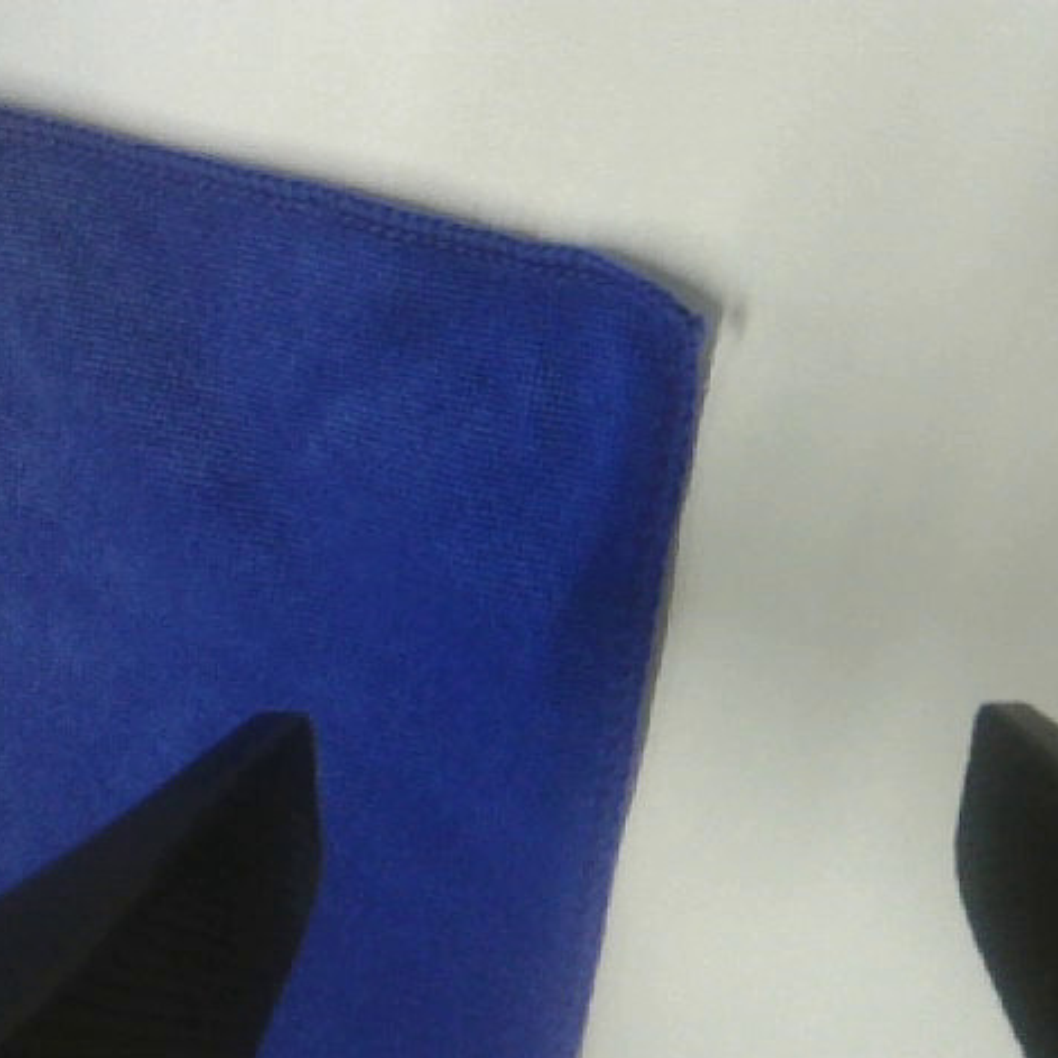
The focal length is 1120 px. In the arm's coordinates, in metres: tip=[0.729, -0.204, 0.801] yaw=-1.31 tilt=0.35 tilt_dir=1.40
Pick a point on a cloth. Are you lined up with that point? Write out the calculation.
Cloth: at (270, 442)
Where the gripper would land: (738, 626)
Offset right in the image ~ -0.078 m
Offset up in the image ~ 0.025 m
Image right, in the arm's axes = (cos(yaw), sin(yaw)) = (cos(-1.31), sin(-1.31)) = (0.258, -0.966)
Image up, in the arm's axes = (-sin(yaw), cos(yaw)) = (0.966, 0.258)
Move = offset right * image right + offset up * image up = -0.078 * (0.258, -0.966) + 0.025 * (0.966, 0.258) = (0.004, 0.082) m
Target = tip + move = (0.729, -0.204) + (0.004, 0.082) = (0.733, -0.122) m
Distance to move = sqrt(0.004**2 + 0.082**2) = 0.082 m
Lined up (within 0.02 m)? 0.082 >= 0.02, so no
